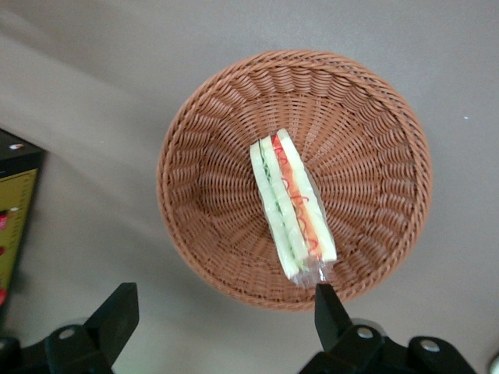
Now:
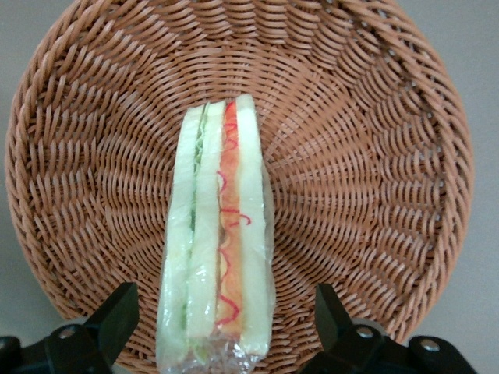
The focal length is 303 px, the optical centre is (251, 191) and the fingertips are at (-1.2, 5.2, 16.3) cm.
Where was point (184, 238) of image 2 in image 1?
[278, 218]
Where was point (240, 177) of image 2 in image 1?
[295, 178]
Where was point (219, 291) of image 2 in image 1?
[304, 237]
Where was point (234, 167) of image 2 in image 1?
[290, 173]
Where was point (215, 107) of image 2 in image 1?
[265, 141]
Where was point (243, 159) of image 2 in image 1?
[293, 167]
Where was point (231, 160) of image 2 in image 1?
[288, 170]
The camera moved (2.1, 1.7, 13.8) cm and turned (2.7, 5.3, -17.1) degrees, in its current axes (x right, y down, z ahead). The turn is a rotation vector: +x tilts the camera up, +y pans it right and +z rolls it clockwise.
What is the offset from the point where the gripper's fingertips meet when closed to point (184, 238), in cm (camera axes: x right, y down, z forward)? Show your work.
In image 1: (278, 218)
Lens distortion: small
With the camera's turn undone = (278, 218) rotated by (-2.7, -5.3, 17.1) degrees = (239, 235)
Parallax in x = 239 - 184 = 55 px
Pixels from centre = 239 - 251 = -12 px
Depth = (focal length * move right - pixels from centre * move ahead) / parallax = (303 * 2.1 - (-12) * 13.8) / 55 = (636.3 - (-165.6)) / 55 = 801.9 / 55 = 14.6 cm
Right of the camera = (x - centre x) * depth / focal length = (184 - 251) * 14.6 / 303 = -3.2 cm
Down from the camera = (y - centre y) * depth / focal length = (238 - 191) * 14.6 / 303 = 2.3 cm
From the fingertips = (right, down, depth) - fingertips = (-3.2, 2.3, 14.6) - (-1.2, 5.2, 16.3) = (-2.0, -2.9, -1.7) cm
Between the fingers? no
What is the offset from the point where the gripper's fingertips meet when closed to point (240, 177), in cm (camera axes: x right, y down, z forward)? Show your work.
In image 1: (295, 178)
Lens distortion: small
With the camera's turn undone = (295, 178) rotated by (-2.7, -5.3, 17.1) degrees = (267, 201)
Parallax in x = 267 - 240 = 27 px
Pixels from centre = 267 - 251 = 16 px
Depth = (focal length * move right - pixels from centre * move ahead) / parallax = (303 * 2.1 - 16 * 13.8) / 27 = (636.3 - 220.8) / 27 = 415.5 / 27 = 15.4 cm
Right of the camera = (x - centre x) * depth / focal length = (240 - 251) * 15.4 / 303 = -0.6 cm
Down from the camera = (y - centre y) * depth / focal length = (177 - 191) * 15.4 / 303 = -0.7 cm
From the fingertips = (right, down, depth) - fingertips = (-0.6, -0.7, 15.4) - (-1.2, 5.2, 16.3) = (0.6, -5.9, -0.9) cm
Between the fingers? no
